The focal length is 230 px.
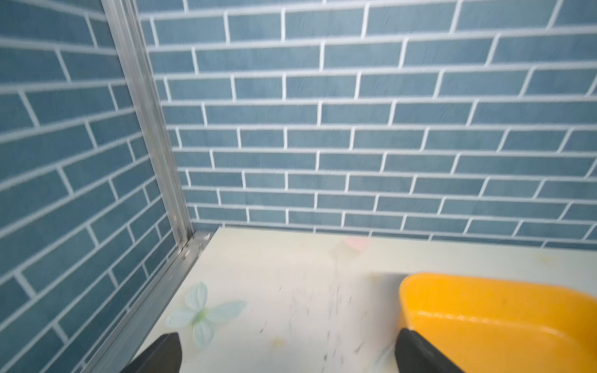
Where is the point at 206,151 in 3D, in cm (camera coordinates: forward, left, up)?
(47.4, 19.2, 6.6)

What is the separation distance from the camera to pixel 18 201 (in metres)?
0.234

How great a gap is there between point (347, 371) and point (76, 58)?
0.502 metres

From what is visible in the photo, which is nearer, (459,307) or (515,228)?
(459,307)

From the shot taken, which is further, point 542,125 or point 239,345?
point 542,125

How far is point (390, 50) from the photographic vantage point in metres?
0.381

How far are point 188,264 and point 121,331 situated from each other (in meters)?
0.137

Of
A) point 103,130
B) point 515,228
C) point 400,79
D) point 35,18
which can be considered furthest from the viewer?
point 515,228

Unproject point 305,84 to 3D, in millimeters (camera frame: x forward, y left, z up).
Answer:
(411, -10, 163)

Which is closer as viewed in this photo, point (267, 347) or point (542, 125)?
point (267, 347)

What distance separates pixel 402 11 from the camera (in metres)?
0.360

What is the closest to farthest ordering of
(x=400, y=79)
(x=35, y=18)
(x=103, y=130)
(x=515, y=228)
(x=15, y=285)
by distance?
(x=15, y=285) → (x=35, y=18) → (x=103, y=130) → (x=400, y=79) → (x=515, y=228)

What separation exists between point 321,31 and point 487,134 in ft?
1.074

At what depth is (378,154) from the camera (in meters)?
0.451

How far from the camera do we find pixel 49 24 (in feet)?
0.883

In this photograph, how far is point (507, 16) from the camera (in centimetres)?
35.4

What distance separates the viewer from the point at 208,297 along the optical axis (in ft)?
1.135

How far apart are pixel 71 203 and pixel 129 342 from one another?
7.58 inches

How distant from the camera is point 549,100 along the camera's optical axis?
397mm

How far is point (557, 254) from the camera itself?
0.476 metres

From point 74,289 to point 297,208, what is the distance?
15.00 inches

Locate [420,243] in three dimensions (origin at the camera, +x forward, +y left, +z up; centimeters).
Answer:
(49.8, -25.7, -11.5)

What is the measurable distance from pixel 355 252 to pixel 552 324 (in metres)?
0.270
